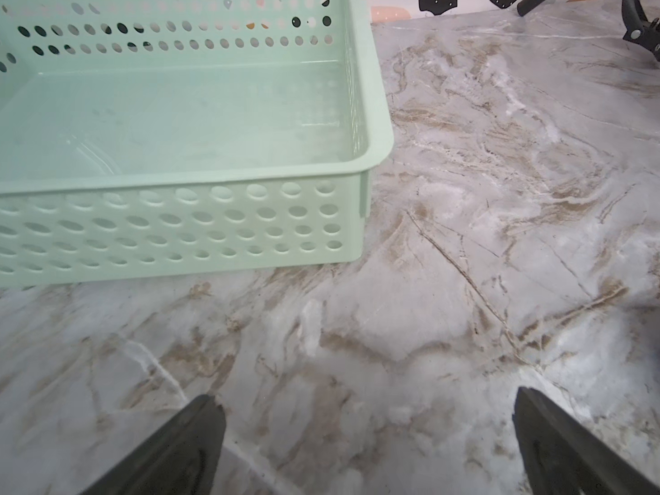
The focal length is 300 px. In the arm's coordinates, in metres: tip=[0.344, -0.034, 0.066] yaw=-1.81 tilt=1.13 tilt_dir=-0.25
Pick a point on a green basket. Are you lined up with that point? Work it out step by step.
Green basket: at (167, 128)
Going straight down, the gripper lands at: (368, 429)
Gap right in the picture ≈ -0.166 m
Gap up in the picture ≈ 0.199 m
Picture right, in the arm's axes = (cos(yaw), sin(yaw)) = (cos(-1.81), sin(-1.81)) = (-0.237, -0.972)
Picture up, in the arm's axes = (-sin(yaw), cos(yaw)) = (0.972, -0.237)
Move = gap right × picture right + gap up × picture up = -0.166 × (-0.237, -0.972) + 0.199 × (0.972, -0.237) = (0.233, 0.114) m
New position = tip + move = (0.344, -0.034) + (0.233, 0.114) = (0.577, 0.080) m
Length of the move = √(0.233² + 0.114²) = 0.259 m
Lined up (within 0.02 m)? 0.259 ≥ 0.02, so no
